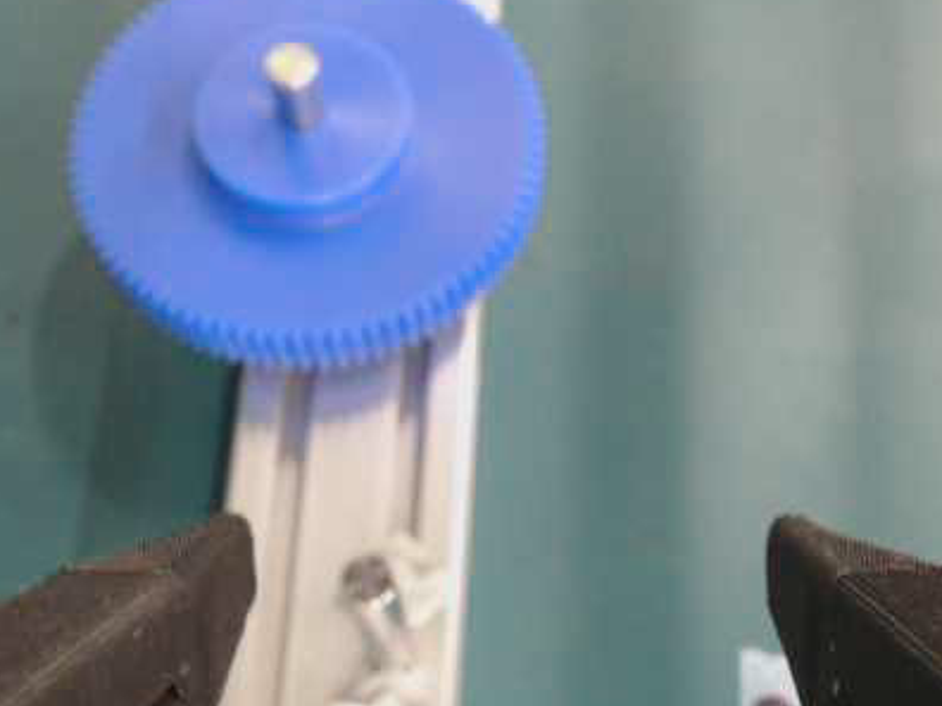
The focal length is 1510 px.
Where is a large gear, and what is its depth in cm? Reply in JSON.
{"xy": [322, 238], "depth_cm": 37.0}
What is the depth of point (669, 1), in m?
0.46
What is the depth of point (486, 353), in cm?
41.8
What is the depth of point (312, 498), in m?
0.37
